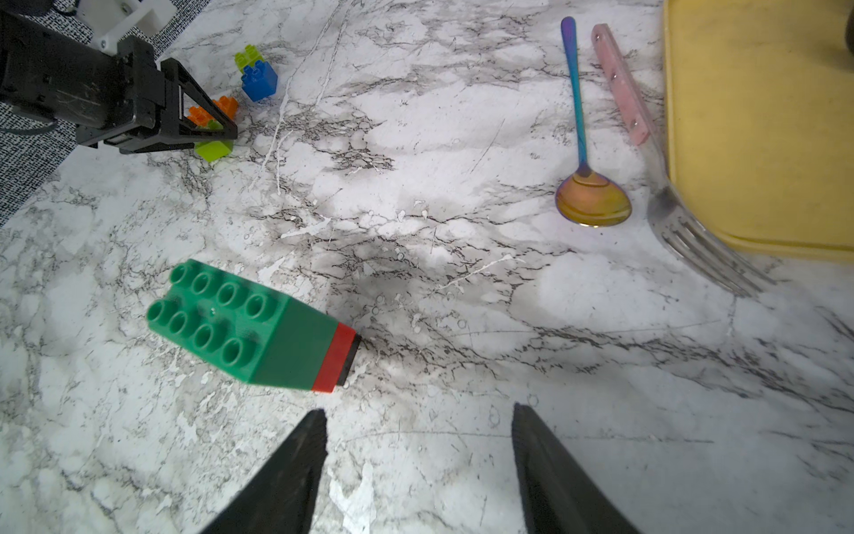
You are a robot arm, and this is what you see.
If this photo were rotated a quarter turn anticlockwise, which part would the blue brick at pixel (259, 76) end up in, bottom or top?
Bottom
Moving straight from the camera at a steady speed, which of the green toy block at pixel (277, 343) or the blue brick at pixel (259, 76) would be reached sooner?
The green toy block
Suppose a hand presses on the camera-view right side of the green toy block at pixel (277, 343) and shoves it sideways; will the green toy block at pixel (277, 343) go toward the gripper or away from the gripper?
Away from the gripper
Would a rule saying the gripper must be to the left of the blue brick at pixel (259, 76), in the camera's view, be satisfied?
No
